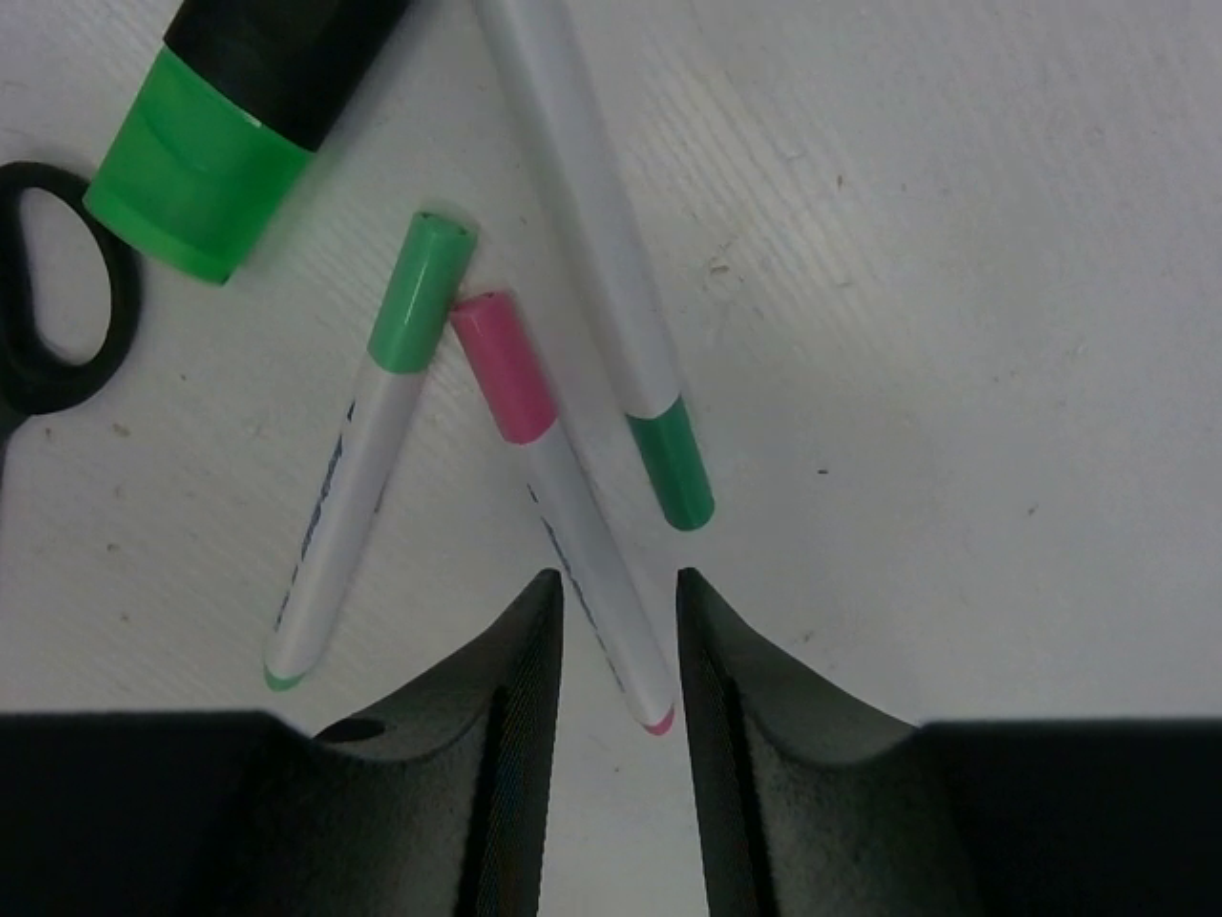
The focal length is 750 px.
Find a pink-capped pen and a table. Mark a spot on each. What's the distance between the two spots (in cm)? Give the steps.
Pink-capped pen: at (545, 480), depth ~ 17.2 cm
Table: at (955, 287), depth ~ 15.8 cm
Difference across the image ~ 9.7 cm
Depth difference = 17.2 - 15.8 = 1.4 cm
Total distance = sqrt(difference across the image**2 + depth difference**2) = sqrt(9.7**2 + 1.4**2) = 9.8 cm
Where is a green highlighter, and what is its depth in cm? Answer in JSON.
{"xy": [212, 172], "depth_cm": 12.6}
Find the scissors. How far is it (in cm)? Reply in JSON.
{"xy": [121, 291], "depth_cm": 14.3}
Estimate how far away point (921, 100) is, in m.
0.141
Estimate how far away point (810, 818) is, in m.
0.049
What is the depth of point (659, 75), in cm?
13.7
